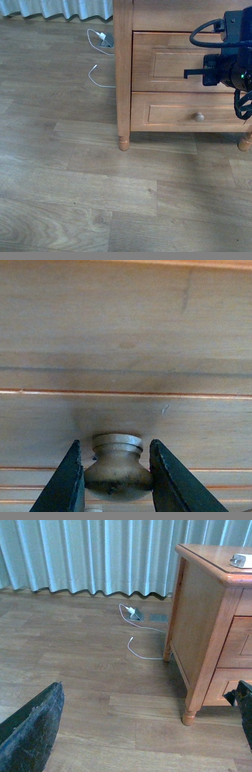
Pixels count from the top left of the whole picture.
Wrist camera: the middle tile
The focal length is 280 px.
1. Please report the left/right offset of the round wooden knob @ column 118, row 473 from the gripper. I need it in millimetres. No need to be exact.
Right 2 mm.
